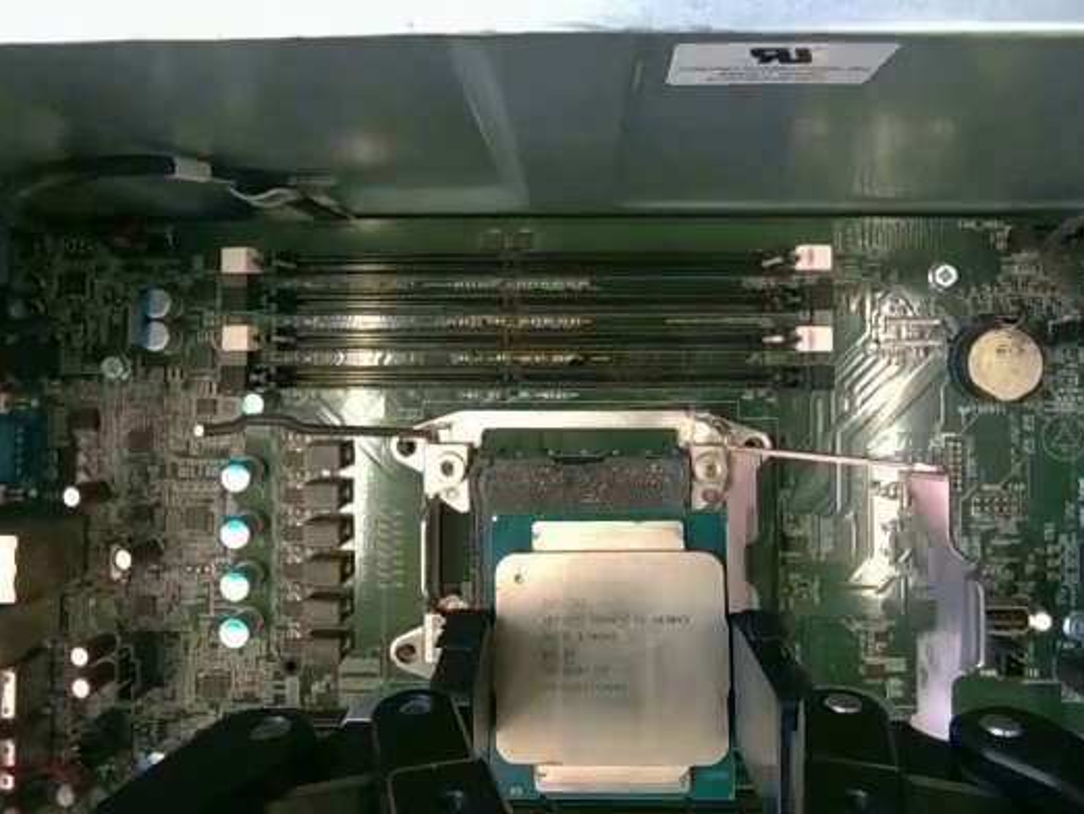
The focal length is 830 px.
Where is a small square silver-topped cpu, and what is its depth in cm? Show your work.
Position in the image: (611, 638)
Edges: (611, 553), (611, 765)
Apparent size = 765 - 553 = 212 px
Real size ≈ 3.8 cm
Distance from the camera = focal length * real size / apparent size = 830 * 3.8 / 212 = 14.9 cm
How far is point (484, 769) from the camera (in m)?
0.093
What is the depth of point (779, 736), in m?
0.115
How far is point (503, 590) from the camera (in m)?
0.154
